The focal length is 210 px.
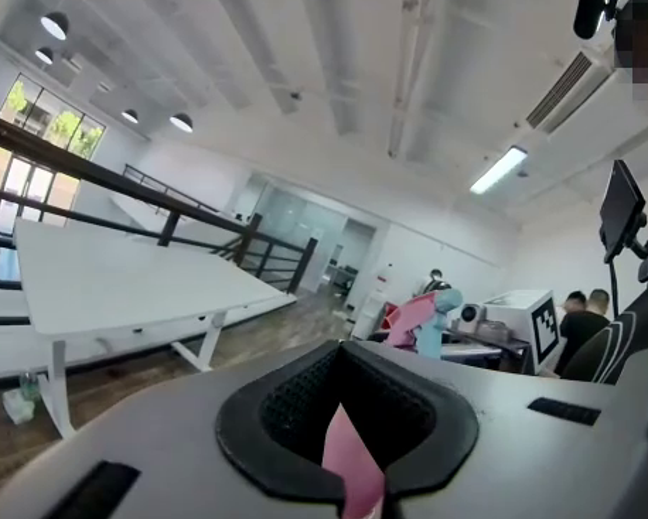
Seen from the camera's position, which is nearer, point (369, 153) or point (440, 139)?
point (440, 139)

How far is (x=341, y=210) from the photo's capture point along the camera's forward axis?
20.581 feet

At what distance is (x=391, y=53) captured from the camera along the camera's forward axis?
2.018 m

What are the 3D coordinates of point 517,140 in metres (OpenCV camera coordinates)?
(2.580, -1.535, 1.958)

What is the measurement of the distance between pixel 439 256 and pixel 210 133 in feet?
22.150

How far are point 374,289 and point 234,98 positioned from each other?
5837 mm

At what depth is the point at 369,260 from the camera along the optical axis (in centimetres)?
620.5

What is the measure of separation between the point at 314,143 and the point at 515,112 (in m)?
4.007

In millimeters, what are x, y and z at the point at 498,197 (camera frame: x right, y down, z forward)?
(3557, -1203, 3460)

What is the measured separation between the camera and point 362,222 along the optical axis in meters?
6.356

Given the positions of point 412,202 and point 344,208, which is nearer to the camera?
point 412,202

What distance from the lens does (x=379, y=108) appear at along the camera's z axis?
10.115ft

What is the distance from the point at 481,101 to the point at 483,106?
93mm

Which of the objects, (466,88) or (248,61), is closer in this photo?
(466,88)

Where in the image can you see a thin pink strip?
[348,470]

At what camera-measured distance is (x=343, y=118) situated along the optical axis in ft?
13.022

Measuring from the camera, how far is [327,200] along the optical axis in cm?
621.8

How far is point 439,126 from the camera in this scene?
2809 mm
